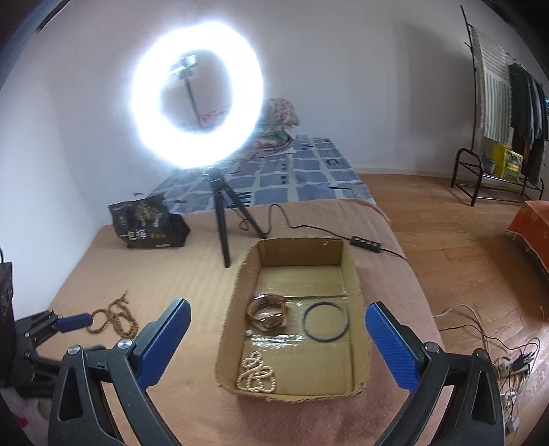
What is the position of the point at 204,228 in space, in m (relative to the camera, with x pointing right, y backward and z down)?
(-0.200, -0.565, -0.028)

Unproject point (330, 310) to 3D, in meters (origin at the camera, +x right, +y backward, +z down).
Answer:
(0.086, -0.312, 0.114)

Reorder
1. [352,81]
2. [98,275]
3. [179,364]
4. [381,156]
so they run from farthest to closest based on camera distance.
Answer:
1. [381,156]
2. [352,81]
3. [98,275]
4. [179,364]

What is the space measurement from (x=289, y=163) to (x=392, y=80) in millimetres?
1185

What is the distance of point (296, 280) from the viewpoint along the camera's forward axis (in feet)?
1.22

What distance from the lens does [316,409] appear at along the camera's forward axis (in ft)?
0.65

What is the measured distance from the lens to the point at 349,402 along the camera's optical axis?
0.643 ft

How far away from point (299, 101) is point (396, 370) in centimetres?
162.5

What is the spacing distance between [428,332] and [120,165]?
3.847 feet

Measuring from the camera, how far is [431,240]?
0.87 meters

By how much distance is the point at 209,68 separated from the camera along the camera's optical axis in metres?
1.11

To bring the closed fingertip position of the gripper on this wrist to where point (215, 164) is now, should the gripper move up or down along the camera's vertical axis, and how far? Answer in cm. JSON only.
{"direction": "up", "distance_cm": 18.2}

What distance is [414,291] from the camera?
1.056ft

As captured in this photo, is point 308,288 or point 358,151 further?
point 358,151

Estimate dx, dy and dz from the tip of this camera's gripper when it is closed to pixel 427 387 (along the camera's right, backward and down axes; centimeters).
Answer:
(4.6, 8.8, 1.0)

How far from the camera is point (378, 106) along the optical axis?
1.24 m

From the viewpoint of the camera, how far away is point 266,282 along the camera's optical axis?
0.38m

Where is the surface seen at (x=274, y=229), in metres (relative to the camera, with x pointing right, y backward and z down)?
(-0.005, -0.524, -0.024)

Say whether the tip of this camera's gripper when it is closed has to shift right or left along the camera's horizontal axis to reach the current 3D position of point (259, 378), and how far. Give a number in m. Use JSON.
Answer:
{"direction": "left", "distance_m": 0.023}

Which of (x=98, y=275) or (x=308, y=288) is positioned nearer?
(x=308, y=288)

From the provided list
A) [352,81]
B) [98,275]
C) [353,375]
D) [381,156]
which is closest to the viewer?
[353,375]

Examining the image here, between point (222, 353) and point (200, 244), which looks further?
point (200, 244)

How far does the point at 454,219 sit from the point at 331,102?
1180mm

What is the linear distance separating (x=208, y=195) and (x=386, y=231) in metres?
0.63

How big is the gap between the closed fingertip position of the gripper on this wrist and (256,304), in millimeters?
215

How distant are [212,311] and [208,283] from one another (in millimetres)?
71

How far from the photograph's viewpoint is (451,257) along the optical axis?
750 mm
